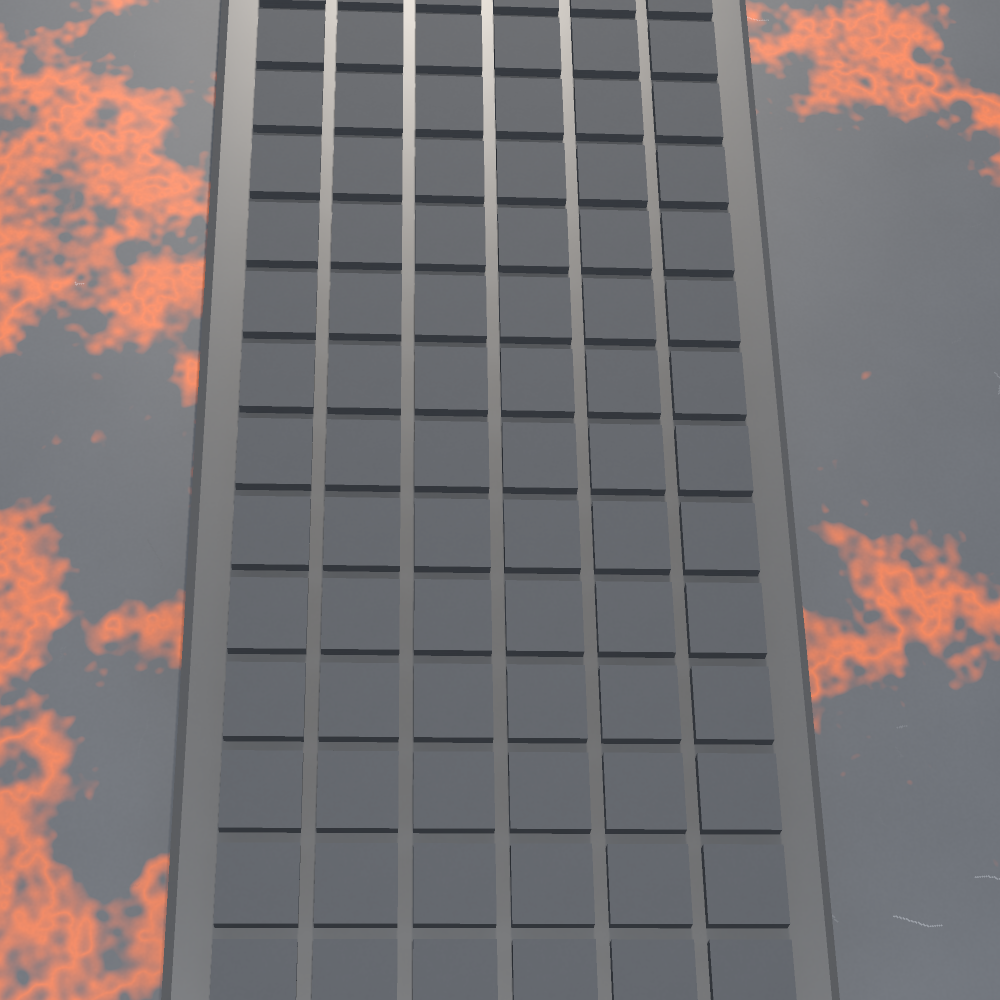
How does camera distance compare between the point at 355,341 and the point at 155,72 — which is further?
the point at 155,72

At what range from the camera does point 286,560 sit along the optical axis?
1.385 feet

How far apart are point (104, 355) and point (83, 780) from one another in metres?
0.102

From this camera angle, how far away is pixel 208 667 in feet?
1.356

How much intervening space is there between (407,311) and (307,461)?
46 millimetres

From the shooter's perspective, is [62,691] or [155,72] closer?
[62,691]

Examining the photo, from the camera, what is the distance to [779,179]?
49.7 cm

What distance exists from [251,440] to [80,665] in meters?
0.060

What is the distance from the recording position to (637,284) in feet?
1.509

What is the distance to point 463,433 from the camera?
1.440 ft

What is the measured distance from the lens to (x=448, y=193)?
0.468m

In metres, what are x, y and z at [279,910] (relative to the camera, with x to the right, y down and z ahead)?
(-0.042, 0.079, 0.388)

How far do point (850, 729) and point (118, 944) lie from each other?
0.158 m

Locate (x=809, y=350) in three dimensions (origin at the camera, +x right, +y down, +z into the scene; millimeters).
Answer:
(72, -35, 475)

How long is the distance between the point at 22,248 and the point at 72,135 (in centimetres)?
3.4

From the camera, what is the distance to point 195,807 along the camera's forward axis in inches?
15.72

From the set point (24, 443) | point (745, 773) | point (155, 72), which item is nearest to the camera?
point (745, 773)

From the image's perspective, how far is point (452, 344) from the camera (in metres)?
0.453

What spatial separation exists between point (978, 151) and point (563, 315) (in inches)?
4.93

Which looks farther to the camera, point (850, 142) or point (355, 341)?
point (850, 142)

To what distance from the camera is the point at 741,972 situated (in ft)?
1.273

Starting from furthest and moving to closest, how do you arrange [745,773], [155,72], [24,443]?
1. [155,72]
2. [24,443]
3. [745,773]

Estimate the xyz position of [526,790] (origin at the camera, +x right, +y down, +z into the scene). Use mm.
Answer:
(5, 58, 402)
